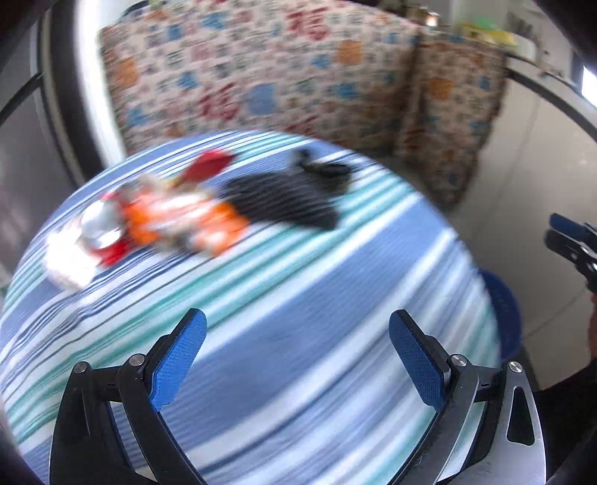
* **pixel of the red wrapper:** 210,163
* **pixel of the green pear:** Not visible.
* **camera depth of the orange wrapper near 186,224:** 18 centimeters.
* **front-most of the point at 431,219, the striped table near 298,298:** The striped table near 298,298.
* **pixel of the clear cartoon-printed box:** Not found.
